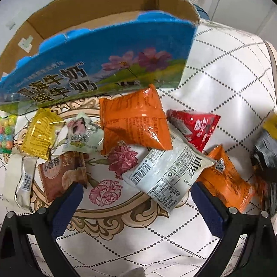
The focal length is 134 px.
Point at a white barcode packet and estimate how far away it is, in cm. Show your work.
Position in the image: (168, 173)
Opposite edges: (147, 195), (189, 145)
Size in the image = √((189 - 147)² + (195 - 145)²) = 65 px
Real size ≈ 8.6 cm
Depth = focal length · real size / size in the image = 134 · 8.6 / 65 = 17.7 cm
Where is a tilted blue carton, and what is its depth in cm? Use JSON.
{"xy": [101, 61], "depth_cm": 12.6}
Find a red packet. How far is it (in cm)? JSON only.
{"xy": [194, 125], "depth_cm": 16.5}
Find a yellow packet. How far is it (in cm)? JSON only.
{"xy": [41, 132], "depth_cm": 19.5}
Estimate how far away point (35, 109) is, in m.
0.219
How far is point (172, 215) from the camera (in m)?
0.160
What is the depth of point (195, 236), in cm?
15.1
